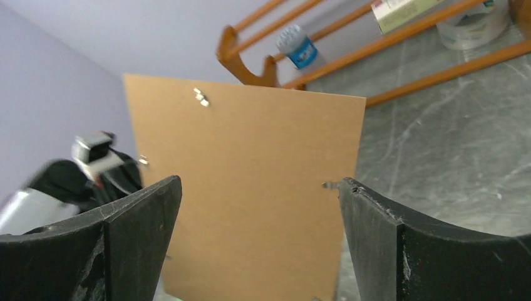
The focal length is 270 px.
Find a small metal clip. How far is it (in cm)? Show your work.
Position in the image: (200, 96)
Opposite edges: (193, 89), (208, 105)
Apparent span = sqrt((208 - 193)^2 + (105 - 89)^2) = 22 px
Real span: about 2.6 cm
Depth = focal length * real span / apparent span = 270 * 2.6 / 22 = 31.9 cm
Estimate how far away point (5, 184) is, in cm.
61.5
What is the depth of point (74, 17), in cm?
72.7
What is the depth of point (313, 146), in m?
0.288
